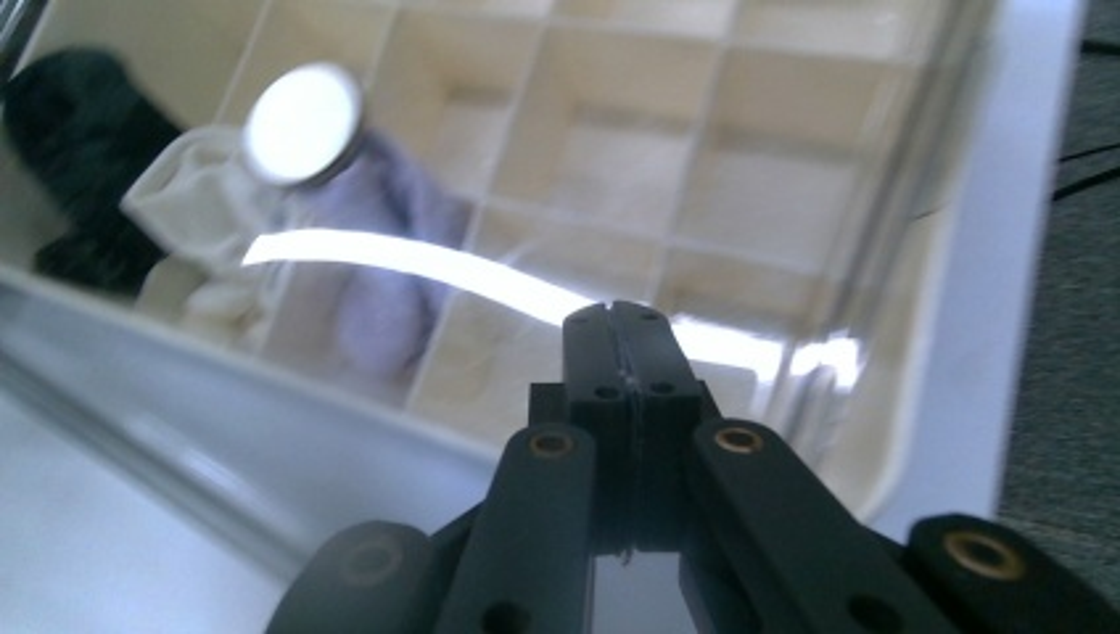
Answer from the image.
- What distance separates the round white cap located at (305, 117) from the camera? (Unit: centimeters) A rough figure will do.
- Its depth is about 16 centimeters.
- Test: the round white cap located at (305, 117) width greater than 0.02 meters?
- yes
